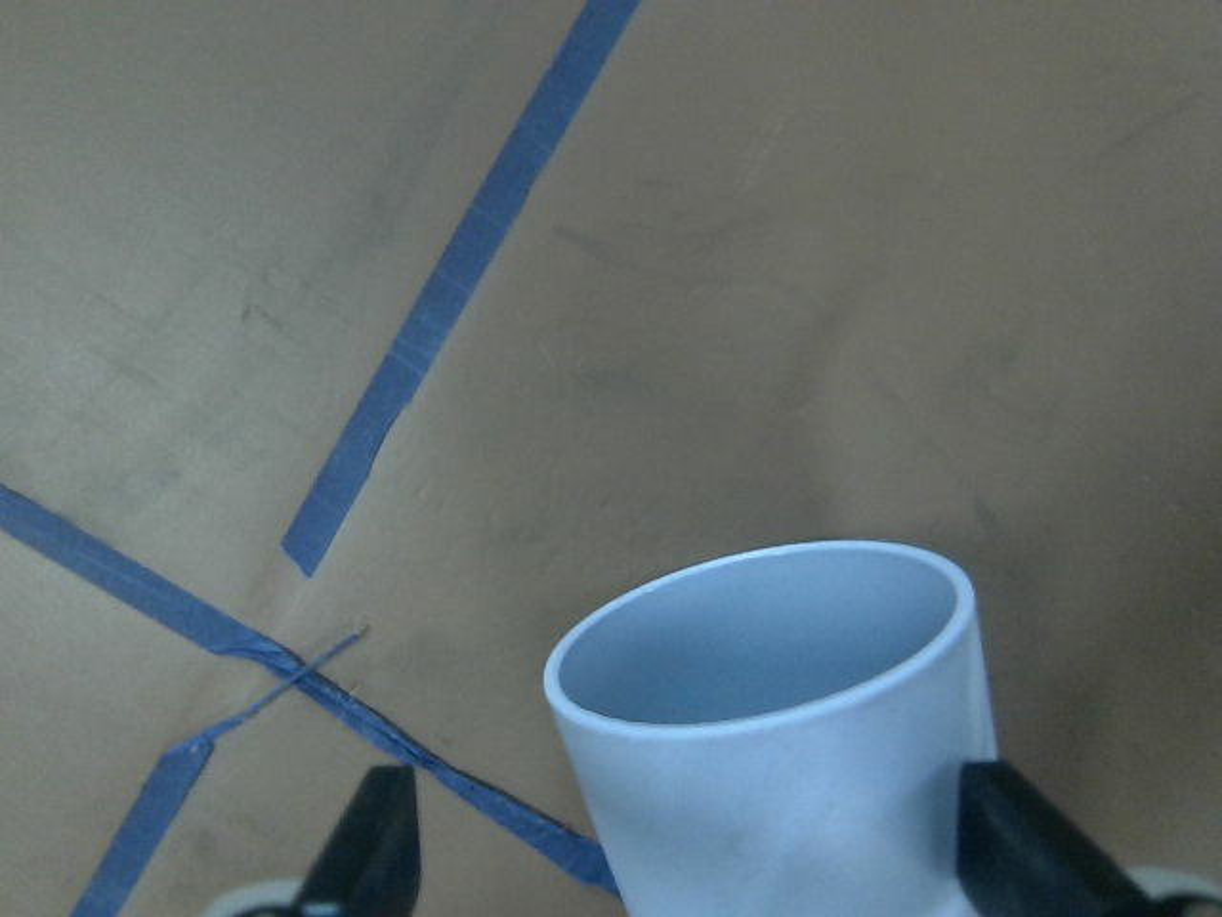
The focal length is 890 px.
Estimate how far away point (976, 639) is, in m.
0.187
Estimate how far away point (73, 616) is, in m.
0.207
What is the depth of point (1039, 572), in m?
0.202
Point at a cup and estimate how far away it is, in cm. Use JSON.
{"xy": [783, 673], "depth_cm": 19.7}
